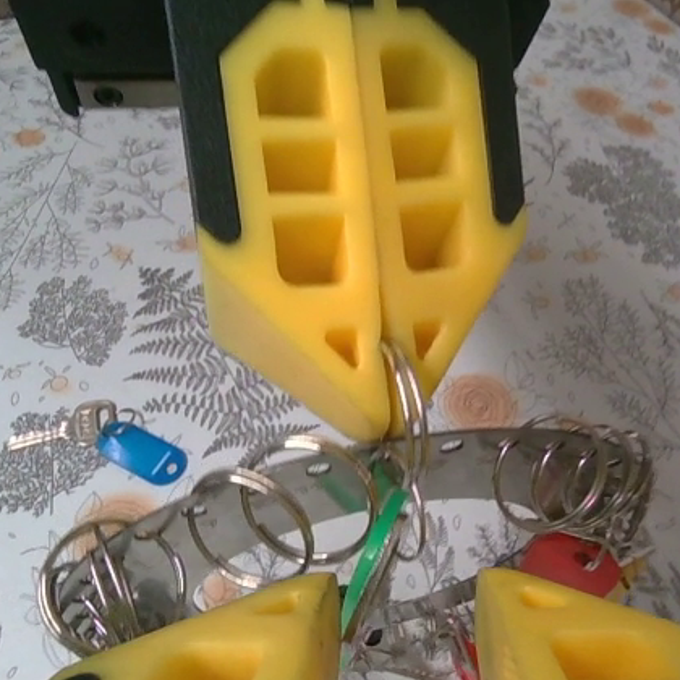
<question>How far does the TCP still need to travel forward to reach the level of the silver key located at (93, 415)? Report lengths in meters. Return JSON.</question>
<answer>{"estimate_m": 0.219}</answer>
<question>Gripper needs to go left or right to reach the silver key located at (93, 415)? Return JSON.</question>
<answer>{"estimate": "left"}</answer>
